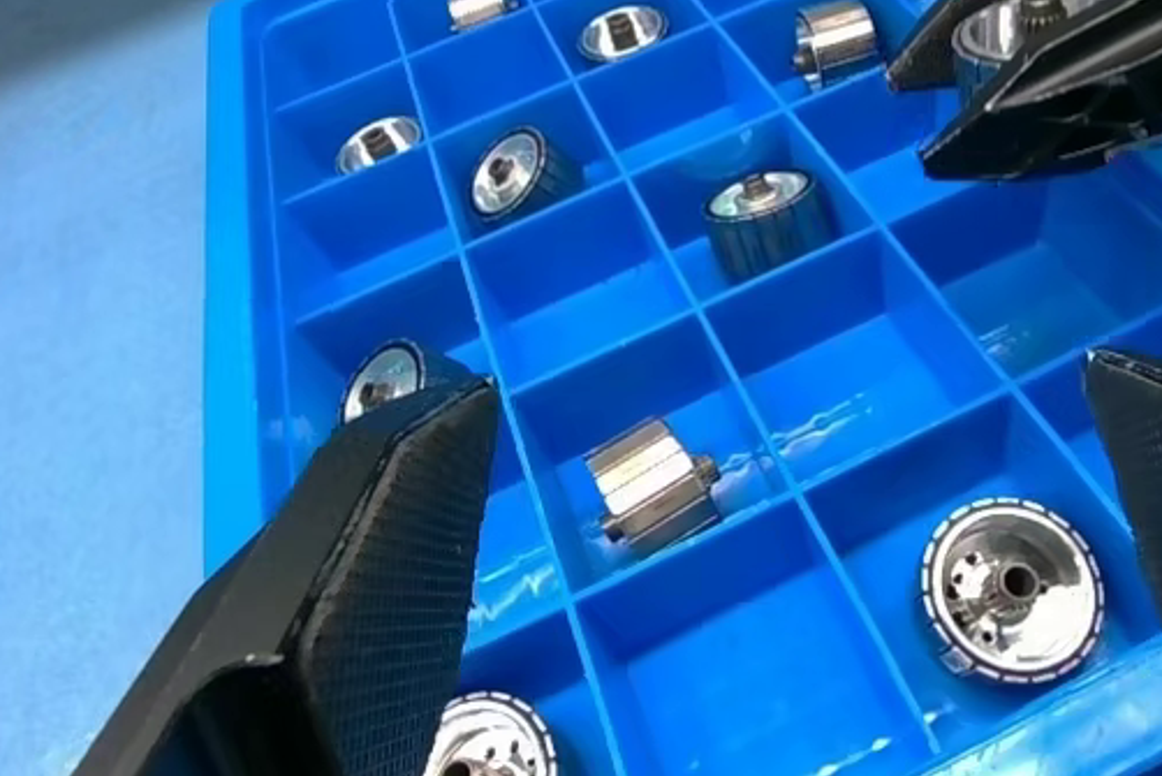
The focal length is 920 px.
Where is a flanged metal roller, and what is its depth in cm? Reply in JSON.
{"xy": [1012, 580], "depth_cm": 18.9}
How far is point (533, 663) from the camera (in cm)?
19.3
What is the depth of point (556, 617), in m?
0.185
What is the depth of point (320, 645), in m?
0.062
